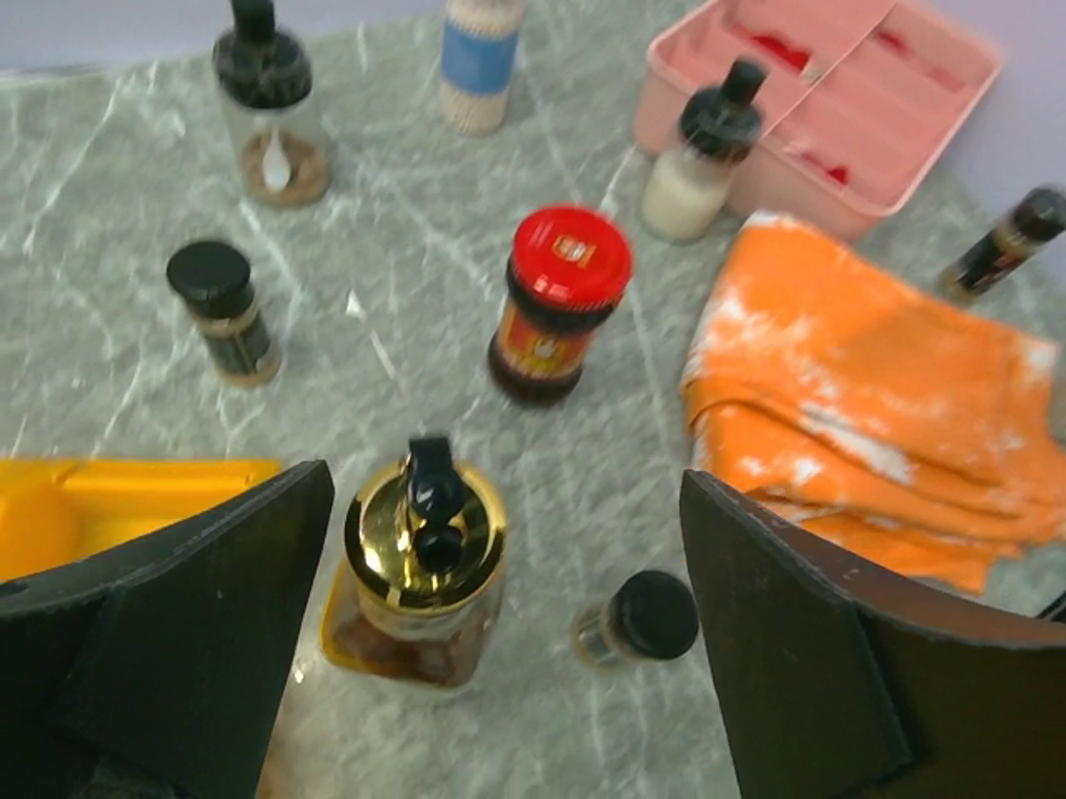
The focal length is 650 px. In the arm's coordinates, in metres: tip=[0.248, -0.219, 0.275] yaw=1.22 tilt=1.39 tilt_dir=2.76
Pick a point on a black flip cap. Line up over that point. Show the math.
Black flip cap: at (657, 620)
Spot straight below the gripper: (433, 648)
Offset right in the picture ≈ 0.095 m
Offset up in the picture ≈ 0.002 m
Picture right, in the arm's axes = (cos(yaw), sin(yaw)) = (cos(1.22), sin(1.22)) = (0.344, 0.939)
Picture up, in the arm's axes = (-sin(yaw), cos(yaw)) = (-0.939, 0.344)
Move = offset right × picture right + offset up × picture up = 0.095 × (0.344, 0.939) + 0.002 × (-0.939, 0.344) = (0.031, 0.090) m
Target = tip + move = (0.248, -0.219) + (0.031, 0.090) = (0.279, -0.129) m
Distance to move = √(0.031² + 0.090²) = 0.095 m
Lined up to begin with (within 0.02 m)? 0.095 ≥ 0.02, so no
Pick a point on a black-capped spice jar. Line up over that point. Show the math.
Black-capped spice jar: at (209, 273)
Spot straight below the gripper: (433, 648)
Offset right in the picture ≈ -0.137 m
Offset up in the picture ≈ 0.162 m
Picture right, in the arm's axes = (cos(yaw), sin(yaw)) = (cos(1.22), sin(1.22)) = (0.344, 0.939)
Picture up, in the arm's axes = (-sin(yaw), cos(yaw)) = (-0.939, 0.344)
Move = offset right × picture right + offset up × picture up = -0.137 × (0.344, 0.939) + 0.162 × (-0.939, 0.344) = (-0.199, -0.073) m
Target = tip + move = (0.248, -0.219) + (-0.199, -0.073) = (0.049, -0.292) m
Distance to move = √((-0.199)² + (-0.073)²) = 0.212 m
Lined up to begin with (within 0.02 m)? 0.212 ≥ 0.02, so no
